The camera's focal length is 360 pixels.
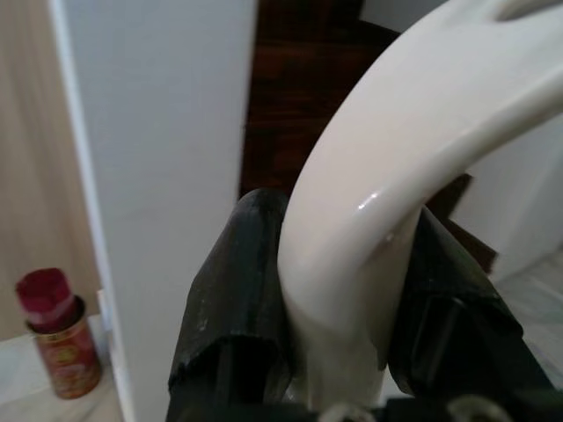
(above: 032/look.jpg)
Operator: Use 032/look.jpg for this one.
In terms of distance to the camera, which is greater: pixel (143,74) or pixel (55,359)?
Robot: Pixel (55,359)
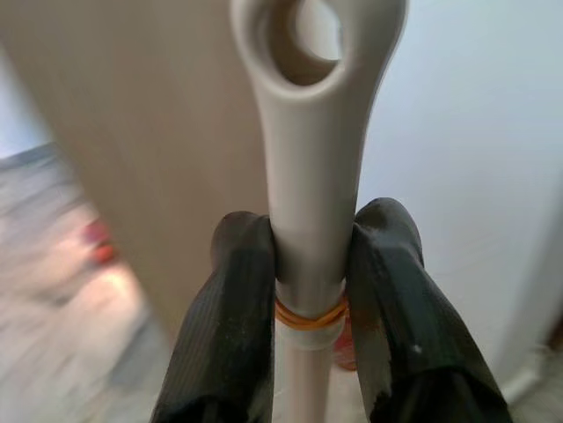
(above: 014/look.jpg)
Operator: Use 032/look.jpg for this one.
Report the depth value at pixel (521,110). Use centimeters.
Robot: 5.5cm
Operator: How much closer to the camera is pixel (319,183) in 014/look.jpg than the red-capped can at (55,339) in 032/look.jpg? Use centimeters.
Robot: 68.8cm
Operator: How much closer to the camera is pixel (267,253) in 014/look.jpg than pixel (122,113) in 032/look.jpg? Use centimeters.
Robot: 22.1cm
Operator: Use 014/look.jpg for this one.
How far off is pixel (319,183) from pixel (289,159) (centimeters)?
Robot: 0.8cm
